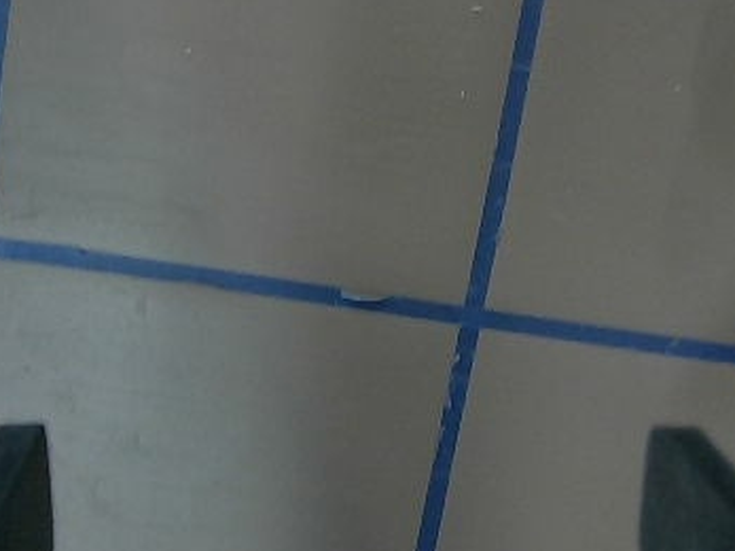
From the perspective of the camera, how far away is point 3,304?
0.451 m

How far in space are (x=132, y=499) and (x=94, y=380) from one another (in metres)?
0.061

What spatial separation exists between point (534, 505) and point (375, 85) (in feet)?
0.714

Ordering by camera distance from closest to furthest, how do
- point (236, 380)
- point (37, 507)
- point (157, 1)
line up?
point (37, 507) < point (157, 1) < point (236, 380)

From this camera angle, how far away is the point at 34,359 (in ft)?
1.497

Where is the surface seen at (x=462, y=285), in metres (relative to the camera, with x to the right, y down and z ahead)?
(0.045, 0.004, 0.476)

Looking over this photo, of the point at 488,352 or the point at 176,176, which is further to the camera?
the point at 488,352

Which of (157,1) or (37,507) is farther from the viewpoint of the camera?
(157,1)

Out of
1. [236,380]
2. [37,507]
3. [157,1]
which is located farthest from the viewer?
[236,380]

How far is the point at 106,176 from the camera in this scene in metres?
0.449

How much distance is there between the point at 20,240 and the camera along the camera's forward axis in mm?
447

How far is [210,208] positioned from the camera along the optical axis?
1.498 feet

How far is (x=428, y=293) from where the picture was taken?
0.475 meters

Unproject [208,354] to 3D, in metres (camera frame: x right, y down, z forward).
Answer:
(-0.076, 0.038, 0.466)

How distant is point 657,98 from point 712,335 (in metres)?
0.118

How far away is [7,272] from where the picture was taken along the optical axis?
1.474 ft

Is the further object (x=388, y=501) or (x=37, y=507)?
(x=388, y=501)

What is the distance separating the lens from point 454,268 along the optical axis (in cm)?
47.5

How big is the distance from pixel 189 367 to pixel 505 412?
154 millimetres

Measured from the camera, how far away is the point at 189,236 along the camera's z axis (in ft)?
1.499

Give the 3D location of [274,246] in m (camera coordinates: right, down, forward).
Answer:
(-0.044, -0.014, 0.462)

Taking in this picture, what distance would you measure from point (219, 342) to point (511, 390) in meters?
0.143

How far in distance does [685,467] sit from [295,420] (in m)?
0.350
